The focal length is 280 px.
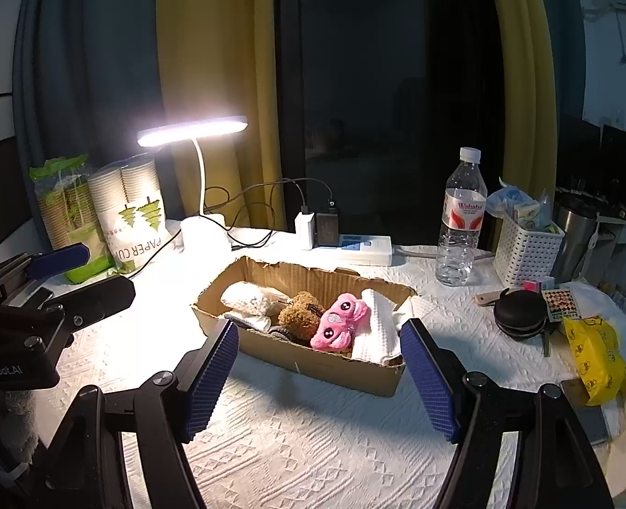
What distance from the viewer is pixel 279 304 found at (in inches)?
14.92

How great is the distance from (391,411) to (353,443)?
0.056 meters

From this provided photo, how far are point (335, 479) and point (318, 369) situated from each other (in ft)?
0.401

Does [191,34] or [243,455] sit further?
[191,34]

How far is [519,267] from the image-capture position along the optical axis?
0.381 meters

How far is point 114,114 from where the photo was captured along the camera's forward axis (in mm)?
529

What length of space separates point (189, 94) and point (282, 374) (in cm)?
59.8

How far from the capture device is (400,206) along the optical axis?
0.917 metres

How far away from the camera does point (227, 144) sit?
24.42 inches

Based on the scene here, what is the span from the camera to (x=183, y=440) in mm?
60

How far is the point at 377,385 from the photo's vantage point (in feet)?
0.868

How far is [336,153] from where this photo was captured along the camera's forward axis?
856 mm

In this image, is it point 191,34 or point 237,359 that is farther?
point 191,34

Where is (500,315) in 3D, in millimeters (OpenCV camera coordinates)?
(262, 88, 324)

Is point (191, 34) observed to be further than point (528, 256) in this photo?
Yes

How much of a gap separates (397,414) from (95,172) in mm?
614

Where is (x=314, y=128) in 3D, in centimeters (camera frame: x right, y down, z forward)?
(0.4, -39.4, 82.2)

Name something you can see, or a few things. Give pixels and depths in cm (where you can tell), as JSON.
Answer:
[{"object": "water bottle", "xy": [460, 222]}, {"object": "yellow bag", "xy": [597, 359]}, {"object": "folded white cloth", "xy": [378, 327], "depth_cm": 28.4}, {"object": "shallow cardboard box", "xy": [346, 370], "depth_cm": 26.5}, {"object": "white basket", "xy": [526, 249], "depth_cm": 36.3}, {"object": "black case", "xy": [519, 314], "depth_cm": 30.3}]
